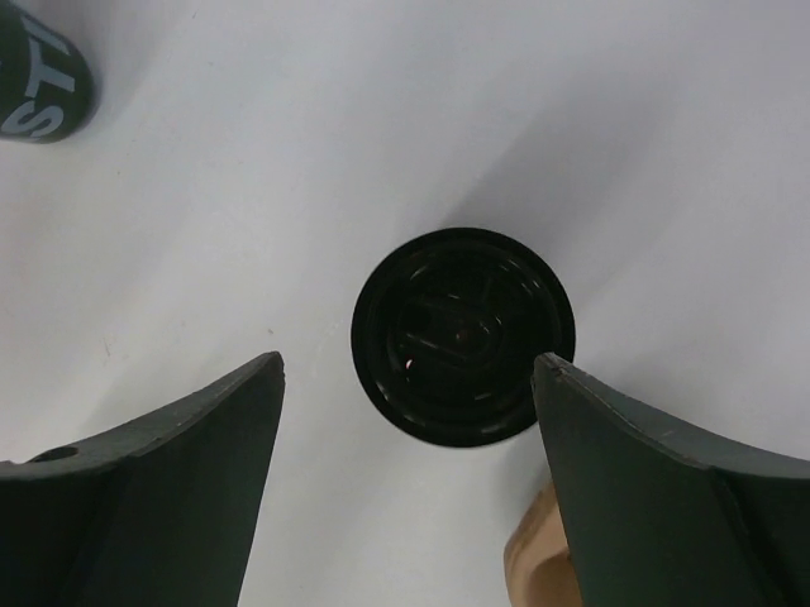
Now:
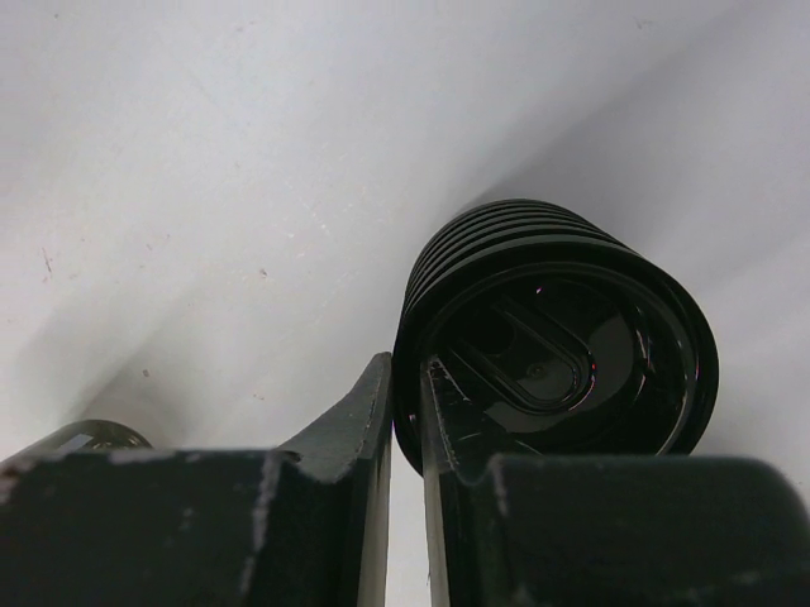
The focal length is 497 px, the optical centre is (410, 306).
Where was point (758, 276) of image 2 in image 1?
[643, 275]
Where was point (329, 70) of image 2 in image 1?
[304, 179]
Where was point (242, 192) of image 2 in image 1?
[250, 273]
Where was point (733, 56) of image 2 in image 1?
[576, 127]
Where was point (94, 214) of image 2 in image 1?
[142, 305]
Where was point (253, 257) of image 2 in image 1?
[262, 320]
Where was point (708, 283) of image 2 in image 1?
[607, 287]
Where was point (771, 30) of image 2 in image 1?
[595, 109]
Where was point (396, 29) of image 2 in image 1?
[346, 146]
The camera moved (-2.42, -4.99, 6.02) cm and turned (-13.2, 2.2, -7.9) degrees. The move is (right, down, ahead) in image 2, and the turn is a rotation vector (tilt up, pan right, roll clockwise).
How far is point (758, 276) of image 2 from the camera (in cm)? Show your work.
In image 1: (643, 275)
Lens distortion: small
Without the rotation = (643, 275) rotated by (13.2, -2.2, 7.9) degrees = (638, 191)
Parallax in x = 638 - 758 = -120 px
Pixels from centre = 638 - 410 = 228 px
Depth = (focal length × move right - pixels from centre × move ahead) / parallax = (497 × (-2.42) - 228 × 6.02) / (-120) = (-1202.74 - 1372.56) / (-120) = -2575.3 / (-120) = 21.5 cm
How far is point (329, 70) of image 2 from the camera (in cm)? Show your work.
In image 1: (304, 179)
Lens distortion: small
Without the rotation = (304, 179) rotated by (13.2, -2.2, 7.9) degrees = (302, 29)
Parallax in y = 29 - 70 = -41 px
Pixels from centre = 29 - 306 = -277 px
Depth = (focal length × move down - pixels from centre × move ahead) / parallax = (497 × (-4.99) - (-277) × 6.02) / (-41) = (-2480.03 - (-1667.54)) / (-41) = -812.49 / (-41) = 19.8 cm
